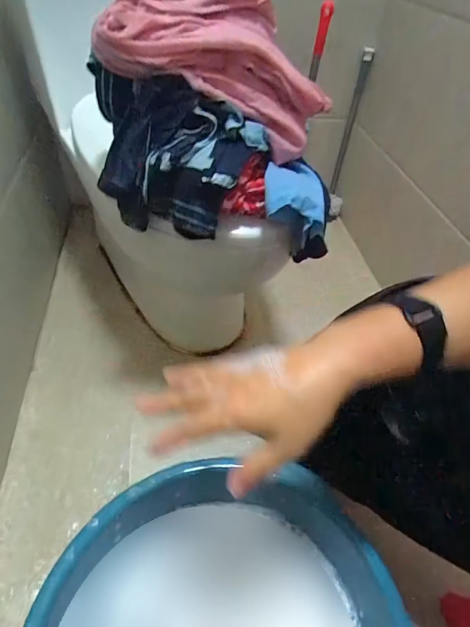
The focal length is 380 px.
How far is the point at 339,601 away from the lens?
1.482ft

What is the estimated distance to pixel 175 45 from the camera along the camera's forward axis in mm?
434

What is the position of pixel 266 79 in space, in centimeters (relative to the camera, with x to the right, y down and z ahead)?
(3.8, -27.9, 45.6)

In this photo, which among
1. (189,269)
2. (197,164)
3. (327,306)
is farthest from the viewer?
(327,306)

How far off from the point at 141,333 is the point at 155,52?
2.197ft

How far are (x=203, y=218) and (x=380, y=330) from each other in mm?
274

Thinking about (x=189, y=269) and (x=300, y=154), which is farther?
(x=189, y=269)

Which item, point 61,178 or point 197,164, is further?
point 61,178

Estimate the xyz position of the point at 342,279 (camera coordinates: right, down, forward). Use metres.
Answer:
(0.289, -0.090, 1.027)

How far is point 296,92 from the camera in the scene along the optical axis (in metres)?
0.474

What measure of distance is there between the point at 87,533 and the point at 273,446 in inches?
10.83

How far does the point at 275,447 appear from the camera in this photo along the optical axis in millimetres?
269

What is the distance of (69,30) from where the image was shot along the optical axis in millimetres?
905

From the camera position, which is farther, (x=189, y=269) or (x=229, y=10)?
(x=189, y=269)

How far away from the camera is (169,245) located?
0.548m

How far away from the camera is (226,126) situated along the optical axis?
0.462 metres

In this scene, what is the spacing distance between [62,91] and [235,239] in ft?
3.058

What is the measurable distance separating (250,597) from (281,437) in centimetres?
32.3

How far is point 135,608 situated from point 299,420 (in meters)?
0.367

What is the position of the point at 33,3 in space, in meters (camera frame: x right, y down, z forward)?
(-0.464, -0.715, 0.892)

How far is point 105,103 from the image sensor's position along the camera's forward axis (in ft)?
1.569

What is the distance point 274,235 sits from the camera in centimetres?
52.5

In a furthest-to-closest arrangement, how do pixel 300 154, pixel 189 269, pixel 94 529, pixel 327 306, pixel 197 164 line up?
pixel 327 306, pixel 189 269, pixel 300 154, pixel 197 164, pixel 94 529
